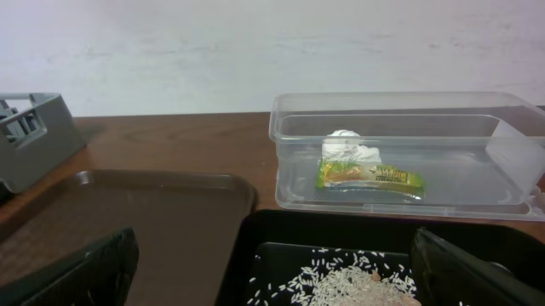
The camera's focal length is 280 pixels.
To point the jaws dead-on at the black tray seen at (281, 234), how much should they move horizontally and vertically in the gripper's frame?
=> 1.1 centimeters right, then 13.3 centimeters down.
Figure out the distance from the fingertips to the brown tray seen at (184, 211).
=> 28.5 centimeters.
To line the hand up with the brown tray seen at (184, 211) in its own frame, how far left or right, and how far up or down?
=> 11.1 centimeters left, then 14.6 centimeters down.
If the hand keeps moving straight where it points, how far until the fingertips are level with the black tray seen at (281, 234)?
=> 16.2 centimeters.
